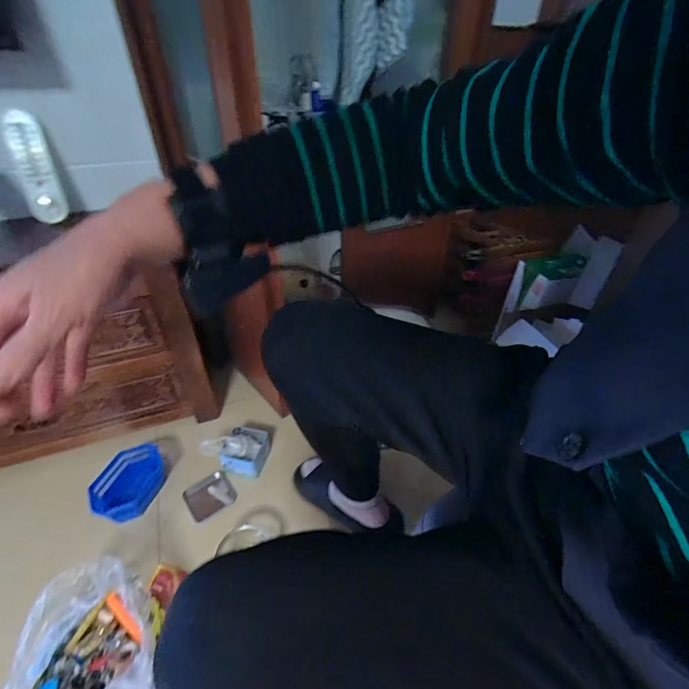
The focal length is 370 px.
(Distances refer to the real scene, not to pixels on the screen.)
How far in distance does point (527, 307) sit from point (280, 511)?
84.0 cm

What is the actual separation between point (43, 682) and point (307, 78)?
1282mm

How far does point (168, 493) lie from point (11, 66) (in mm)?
968

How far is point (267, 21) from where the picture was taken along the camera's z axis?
2.457 feet

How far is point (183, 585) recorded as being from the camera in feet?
0.994

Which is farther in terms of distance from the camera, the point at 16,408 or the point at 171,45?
the point at 171,45

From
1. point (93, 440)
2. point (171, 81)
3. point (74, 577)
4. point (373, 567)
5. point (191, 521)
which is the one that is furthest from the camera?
point (93, 440)

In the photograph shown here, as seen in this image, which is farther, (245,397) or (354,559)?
(245,397)

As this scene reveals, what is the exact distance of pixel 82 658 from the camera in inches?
23.48

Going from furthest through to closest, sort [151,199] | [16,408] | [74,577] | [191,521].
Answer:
1. [191,521]
2. [74,577]
3. [16,408]
4. [151,199]

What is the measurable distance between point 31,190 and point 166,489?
74.3cm

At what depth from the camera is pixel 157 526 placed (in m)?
0.771

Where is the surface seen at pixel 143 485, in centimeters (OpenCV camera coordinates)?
(-44.1, 31.0, 81.6)

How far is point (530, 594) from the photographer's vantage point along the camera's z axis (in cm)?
29.5

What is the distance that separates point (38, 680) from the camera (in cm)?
55.3

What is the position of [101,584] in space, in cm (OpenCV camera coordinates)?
(-39.7, 39.1, 60.7)

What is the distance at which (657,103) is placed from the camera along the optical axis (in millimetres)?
168

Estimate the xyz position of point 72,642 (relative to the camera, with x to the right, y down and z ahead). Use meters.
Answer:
(-0.443, 0.485, 0.605)

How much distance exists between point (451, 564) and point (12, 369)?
36.3 centimetres

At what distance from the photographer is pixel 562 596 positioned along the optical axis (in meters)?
0.287

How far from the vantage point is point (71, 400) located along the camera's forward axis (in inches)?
31.55

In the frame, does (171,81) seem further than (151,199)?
Yes

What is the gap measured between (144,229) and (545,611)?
0.401 m
